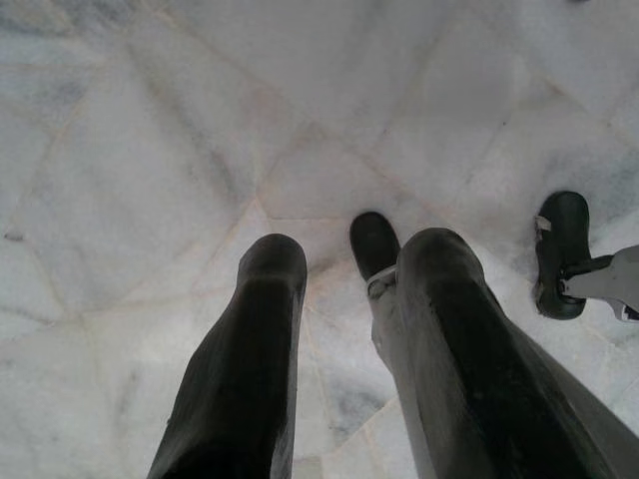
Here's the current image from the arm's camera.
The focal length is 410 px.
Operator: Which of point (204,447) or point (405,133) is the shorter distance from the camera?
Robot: point (204,447)
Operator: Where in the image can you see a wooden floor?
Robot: wooden floor not found
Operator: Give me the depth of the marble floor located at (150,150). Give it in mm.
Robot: 615 mm
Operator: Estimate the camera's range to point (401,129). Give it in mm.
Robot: 592 mm
